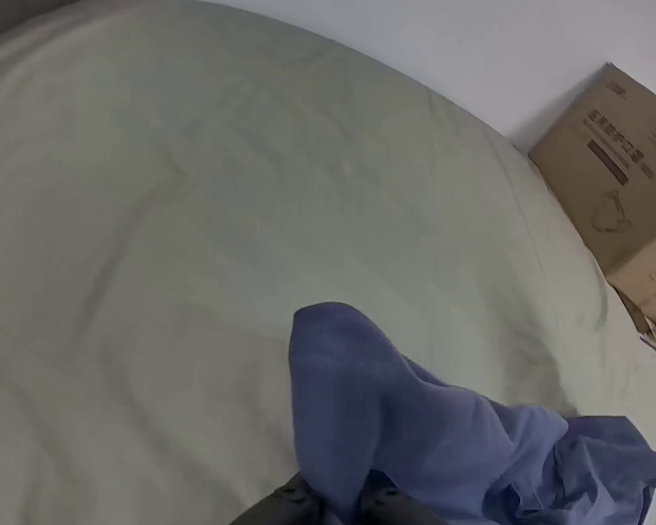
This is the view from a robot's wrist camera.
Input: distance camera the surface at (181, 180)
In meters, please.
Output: Looks like 0.270 m.
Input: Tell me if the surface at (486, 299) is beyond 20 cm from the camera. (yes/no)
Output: Yes
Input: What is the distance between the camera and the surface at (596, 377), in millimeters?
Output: 381 mm from the camera.
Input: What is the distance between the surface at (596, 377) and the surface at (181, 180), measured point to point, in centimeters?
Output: It comes to 56.9 cm.
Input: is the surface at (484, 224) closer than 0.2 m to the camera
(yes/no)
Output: No
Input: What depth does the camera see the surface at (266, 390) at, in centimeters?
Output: Looks like 19.0 cm.
